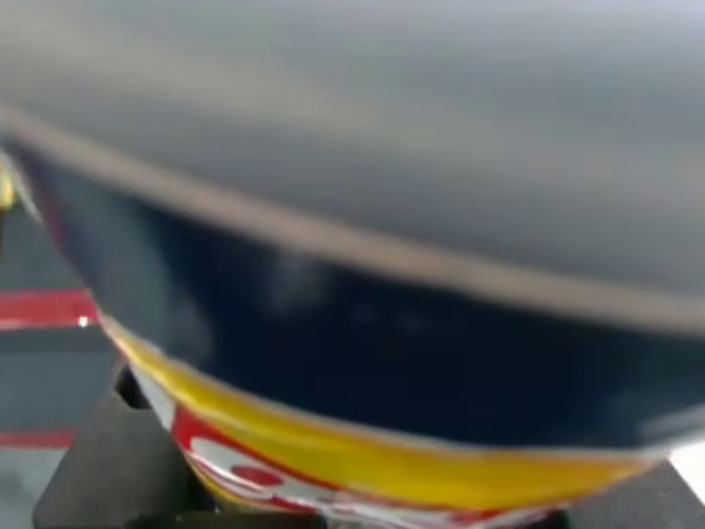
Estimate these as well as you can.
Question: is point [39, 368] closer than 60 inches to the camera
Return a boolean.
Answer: True

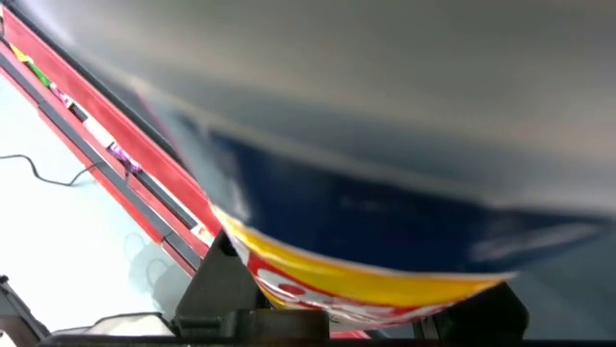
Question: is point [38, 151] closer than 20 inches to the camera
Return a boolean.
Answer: False

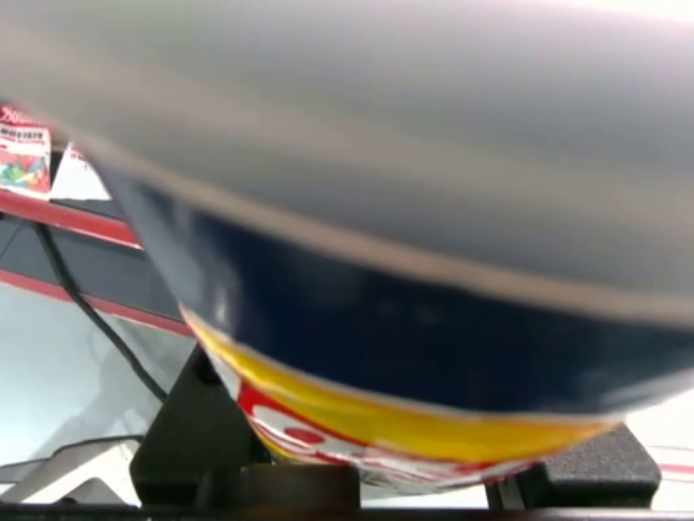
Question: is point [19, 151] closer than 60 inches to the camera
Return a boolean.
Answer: True

